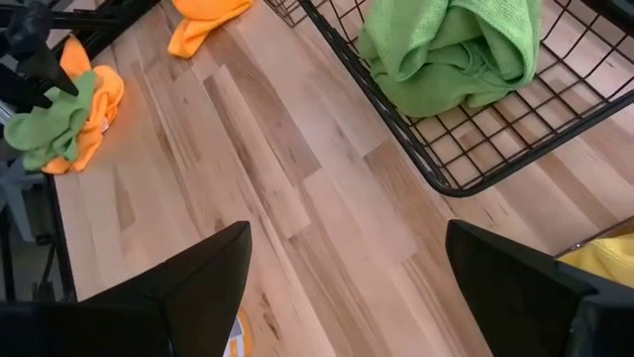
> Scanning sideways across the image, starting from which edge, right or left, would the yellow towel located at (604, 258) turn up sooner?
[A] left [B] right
B
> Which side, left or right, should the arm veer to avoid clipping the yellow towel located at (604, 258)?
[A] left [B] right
A
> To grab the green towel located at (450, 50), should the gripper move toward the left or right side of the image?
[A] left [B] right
B
